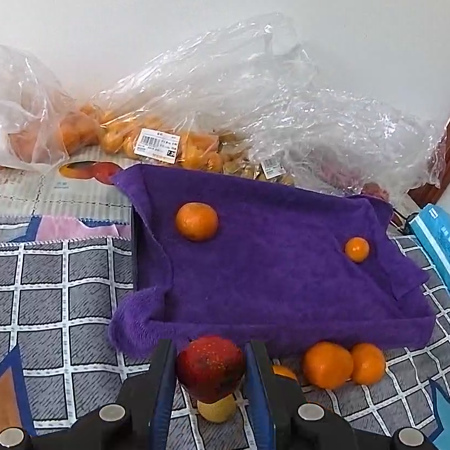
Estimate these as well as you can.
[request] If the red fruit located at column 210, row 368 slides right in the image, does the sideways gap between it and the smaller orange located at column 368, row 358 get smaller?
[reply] Yes
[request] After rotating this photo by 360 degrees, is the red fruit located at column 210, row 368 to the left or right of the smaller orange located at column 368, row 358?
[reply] Left
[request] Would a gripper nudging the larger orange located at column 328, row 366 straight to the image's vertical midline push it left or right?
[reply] Left
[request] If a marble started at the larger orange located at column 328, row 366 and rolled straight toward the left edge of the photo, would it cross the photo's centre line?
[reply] Yes
